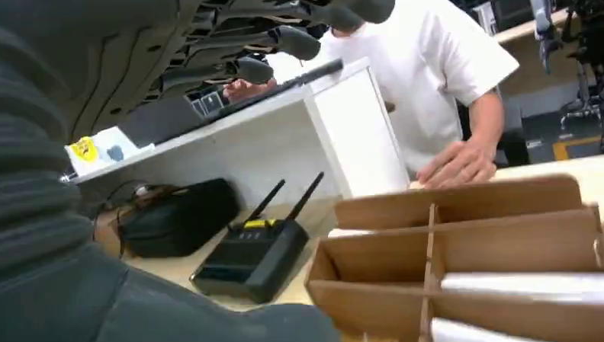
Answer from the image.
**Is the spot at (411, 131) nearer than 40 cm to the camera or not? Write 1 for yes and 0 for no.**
0

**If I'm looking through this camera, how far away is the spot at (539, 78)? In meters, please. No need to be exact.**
around 2.57 m

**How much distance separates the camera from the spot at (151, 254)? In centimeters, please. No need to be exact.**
around 79 cm

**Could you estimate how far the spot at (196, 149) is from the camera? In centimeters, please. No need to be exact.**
around 81 cm

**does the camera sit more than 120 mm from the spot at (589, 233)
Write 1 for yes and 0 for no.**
1

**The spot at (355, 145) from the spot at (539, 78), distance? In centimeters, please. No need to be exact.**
around 288 cm

